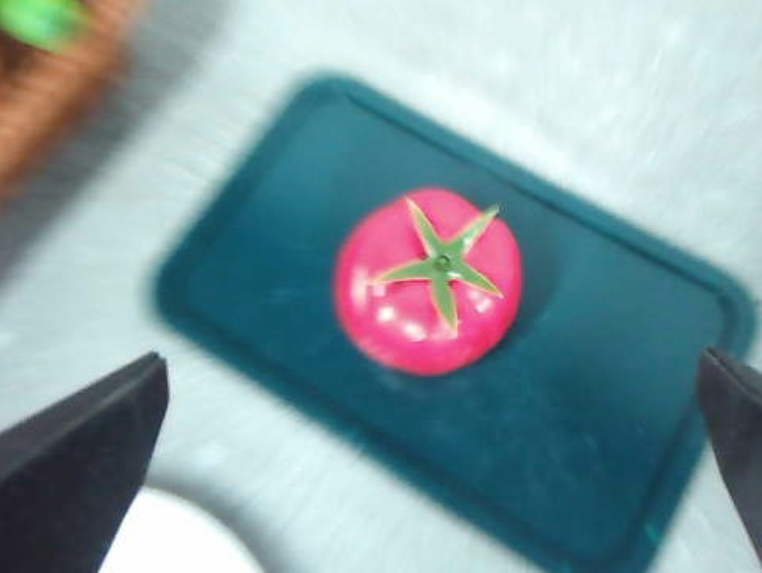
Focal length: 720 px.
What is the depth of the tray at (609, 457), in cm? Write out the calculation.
Physical span ≈ 26.8 cm
Edges: (211, 201), (698, 454)
Span in pixels = √((698 - 211)² + (454 - 201)²) = 549 px
Distance = focal length · physical span / span in pixels = 720 · 26.8 / 549 = 35.1 cm
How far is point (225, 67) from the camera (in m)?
0.42
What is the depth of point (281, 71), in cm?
41.7
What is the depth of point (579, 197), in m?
0.38
